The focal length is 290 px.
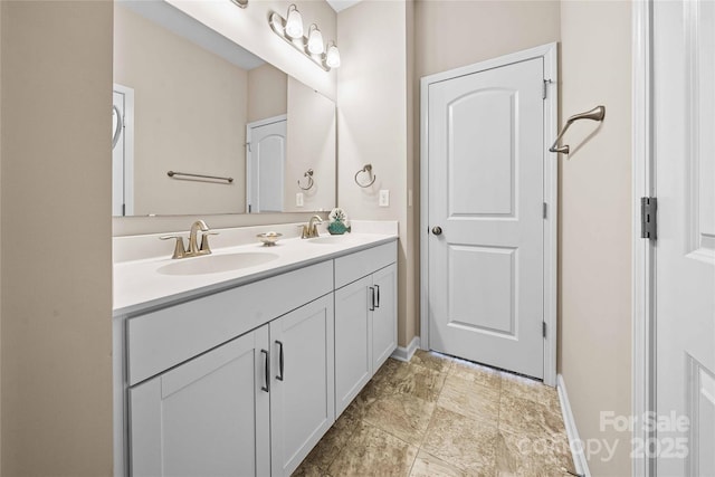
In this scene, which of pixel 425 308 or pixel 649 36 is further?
pixel 425 308

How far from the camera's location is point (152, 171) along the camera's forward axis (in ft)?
3.84

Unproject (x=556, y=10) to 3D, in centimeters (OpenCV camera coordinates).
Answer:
(113, -129, 162)

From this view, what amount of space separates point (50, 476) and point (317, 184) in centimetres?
179

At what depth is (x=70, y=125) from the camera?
1.55 ft

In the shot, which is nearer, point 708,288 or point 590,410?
point 708,288

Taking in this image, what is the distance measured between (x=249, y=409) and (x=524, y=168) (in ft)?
5.95

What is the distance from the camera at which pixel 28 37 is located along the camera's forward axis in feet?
1.40

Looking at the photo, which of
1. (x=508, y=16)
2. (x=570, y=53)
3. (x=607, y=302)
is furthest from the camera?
(x=508, y=16)

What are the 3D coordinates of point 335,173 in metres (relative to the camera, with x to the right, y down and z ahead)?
(-0.17, -0.50, 2.22)

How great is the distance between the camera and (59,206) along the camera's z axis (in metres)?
0.46

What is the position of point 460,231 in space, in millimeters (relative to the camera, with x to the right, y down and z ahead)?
(691, -45, 1914)

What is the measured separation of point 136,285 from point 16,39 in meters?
0.52

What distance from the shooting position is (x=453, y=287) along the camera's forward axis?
1971mm

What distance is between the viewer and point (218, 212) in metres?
1.43

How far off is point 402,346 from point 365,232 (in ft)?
2.74

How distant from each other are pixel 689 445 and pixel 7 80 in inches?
50.0

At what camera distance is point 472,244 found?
6.18 feet

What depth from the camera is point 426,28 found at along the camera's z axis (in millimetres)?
2029

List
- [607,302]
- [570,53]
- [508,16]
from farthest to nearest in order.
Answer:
[508,16]
[570,53]
[607,302]

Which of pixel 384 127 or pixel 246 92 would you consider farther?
pixel 384 127

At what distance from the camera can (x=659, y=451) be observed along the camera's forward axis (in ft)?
2.00

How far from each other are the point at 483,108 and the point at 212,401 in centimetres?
201
